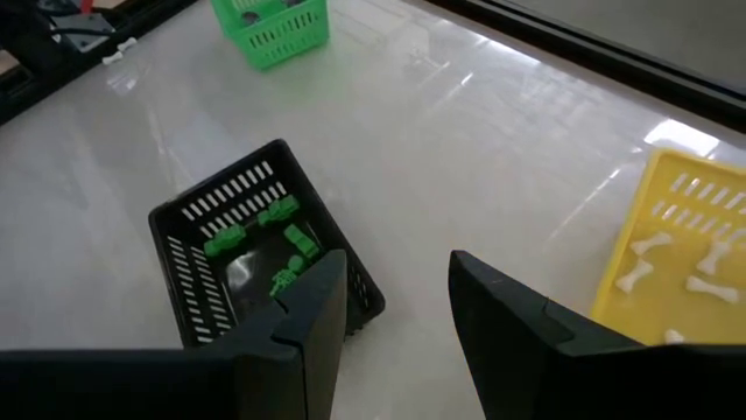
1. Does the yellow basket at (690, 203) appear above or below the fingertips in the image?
Above.
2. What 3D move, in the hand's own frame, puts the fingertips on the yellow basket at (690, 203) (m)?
0.185 m right, then 0.023 m down, then 0.120 m forward.
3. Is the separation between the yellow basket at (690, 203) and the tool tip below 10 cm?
No.
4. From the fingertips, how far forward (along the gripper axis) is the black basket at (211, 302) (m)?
~0.124 m.
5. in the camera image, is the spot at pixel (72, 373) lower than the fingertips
Yes.
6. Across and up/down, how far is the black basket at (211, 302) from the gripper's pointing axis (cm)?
12.1 cm left, then 9.8 cm down.
